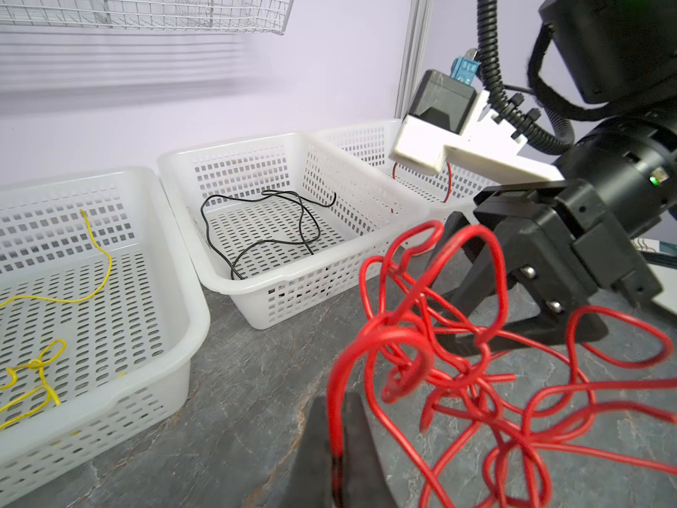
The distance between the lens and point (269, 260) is 407 millimeters.
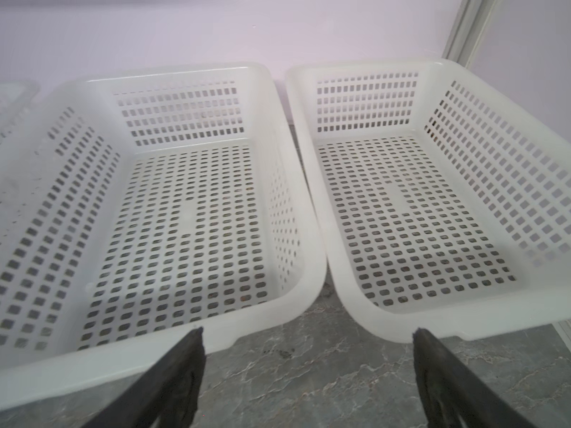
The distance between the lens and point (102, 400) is 212 millimeters.
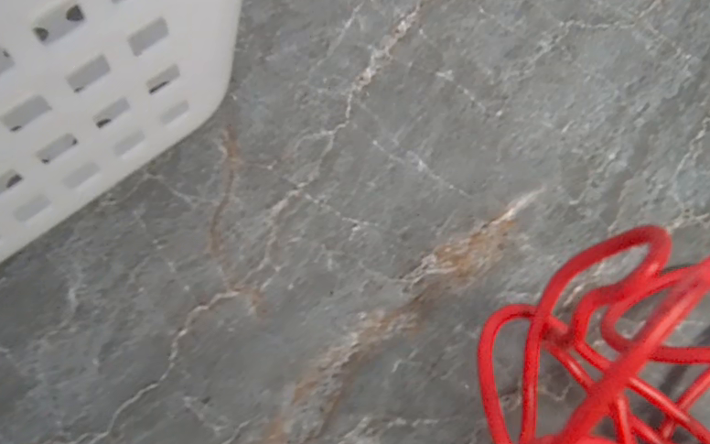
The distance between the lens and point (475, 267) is 139 millimeters.
